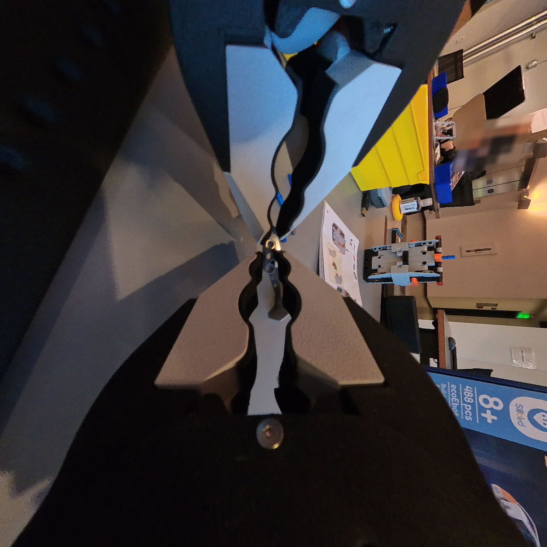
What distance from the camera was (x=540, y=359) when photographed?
3.097m

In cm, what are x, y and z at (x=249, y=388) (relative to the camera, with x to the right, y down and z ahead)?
(-1.8, 8.8, 17.6)

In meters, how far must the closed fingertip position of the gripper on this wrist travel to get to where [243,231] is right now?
0.045

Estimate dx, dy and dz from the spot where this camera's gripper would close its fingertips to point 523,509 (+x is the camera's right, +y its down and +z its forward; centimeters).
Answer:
(26.4, 26.1, 8.8)

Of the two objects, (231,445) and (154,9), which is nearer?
(231,445)

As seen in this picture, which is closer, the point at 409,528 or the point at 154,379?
the point at 409,528

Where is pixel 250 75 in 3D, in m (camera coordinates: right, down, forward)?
(-0.007, -0.062, 0.072)

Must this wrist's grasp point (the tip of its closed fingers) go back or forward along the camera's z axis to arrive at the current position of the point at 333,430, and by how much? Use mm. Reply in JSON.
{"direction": "back", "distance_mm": 103}

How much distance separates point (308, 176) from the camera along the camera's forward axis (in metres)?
0.114

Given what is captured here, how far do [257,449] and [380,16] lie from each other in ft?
0.392

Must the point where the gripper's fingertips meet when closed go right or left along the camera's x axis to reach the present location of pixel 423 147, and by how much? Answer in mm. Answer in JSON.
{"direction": "right", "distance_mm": 246}

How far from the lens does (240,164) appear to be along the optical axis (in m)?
0.095

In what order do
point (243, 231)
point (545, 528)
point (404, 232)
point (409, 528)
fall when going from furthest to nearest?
point (404, 232) > point (545, 528) > point (243, 231) > point (409, 528)

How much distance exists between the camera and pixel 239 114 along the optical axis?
8.0 centimetres

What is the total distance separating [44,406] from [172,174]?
128 mm

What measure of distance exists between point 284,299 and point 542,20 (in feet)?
27.372

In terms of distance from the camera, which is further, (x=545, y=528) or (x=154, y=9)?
(x=545, y=528)

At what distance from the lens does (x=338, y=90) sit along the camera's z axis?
8.4cm

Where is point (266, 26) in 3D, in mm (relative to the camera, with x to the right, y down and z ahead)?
(-2, -75, 70)

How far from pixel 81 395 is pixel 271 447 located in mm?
101

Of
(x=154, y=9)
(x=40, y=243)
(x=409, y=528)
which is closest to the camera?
(x=409, y=528)

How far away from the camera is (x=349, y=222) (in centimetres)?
37.1

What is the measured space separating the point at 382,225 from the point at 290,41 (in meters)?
0.504

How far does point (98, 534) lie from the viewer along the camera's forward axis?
38 millimetres

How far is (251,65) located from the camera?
70 mm

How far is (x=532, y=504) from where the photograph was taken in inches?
9.39
